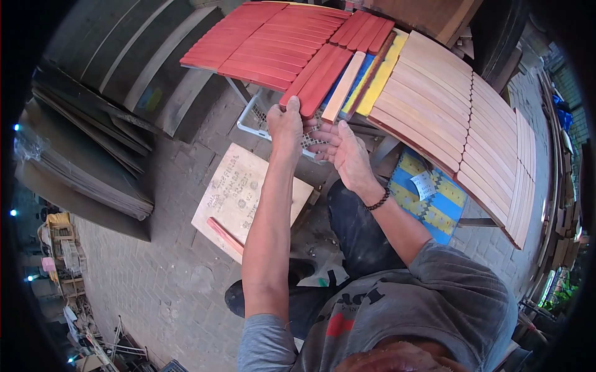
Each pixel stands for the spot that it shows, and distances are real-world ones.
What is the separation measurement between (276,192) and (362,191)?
0.162m

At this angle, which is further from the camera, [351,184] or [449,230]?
[449,230]

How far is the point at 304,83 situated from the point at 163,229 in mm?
1256

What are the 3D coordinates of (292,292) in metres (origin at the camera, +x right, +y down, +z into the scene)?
(-0.033, 0.311, 0.502)

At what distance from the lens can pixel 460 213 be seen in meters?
0.617

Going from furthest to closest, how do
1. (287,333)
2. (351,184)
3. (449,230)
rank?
(449,230) > (351,184) > (287,333)

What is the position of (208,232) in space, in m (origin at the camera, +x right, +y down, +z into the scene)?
(-0.327, 0.157, 0.587)

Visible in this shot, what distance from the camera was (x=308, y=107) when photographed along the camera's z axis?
349 millimetres

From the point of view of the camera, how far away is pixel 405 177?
0.669 m

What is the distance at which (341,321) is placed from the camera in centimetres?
26.2

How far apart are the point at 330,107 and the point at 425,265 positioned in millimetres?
355

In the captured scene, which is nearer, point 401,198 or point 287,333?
point 287,333

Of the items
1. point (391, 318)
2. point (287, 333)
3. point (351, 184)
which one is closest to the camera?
point (391, 318)

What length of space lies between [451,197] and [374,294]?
0.628m

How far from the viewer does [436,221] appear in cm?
63.9

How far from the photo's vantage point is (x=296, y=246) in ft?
2.962

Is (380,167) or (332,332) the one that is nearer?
(332,332)

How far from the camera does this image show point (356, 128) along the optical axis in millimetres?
800

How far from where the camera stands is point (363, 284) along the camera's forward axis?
1.275 feet

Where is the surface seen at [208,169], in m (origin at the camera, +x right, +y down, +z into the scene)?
(-0.547, -0.102, 0.996)

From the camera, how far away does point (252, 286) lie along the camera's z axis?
266 millimetres

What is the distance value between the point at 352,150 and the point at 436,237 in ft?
2.088

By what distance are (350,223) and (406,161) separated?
41.8 centimetres
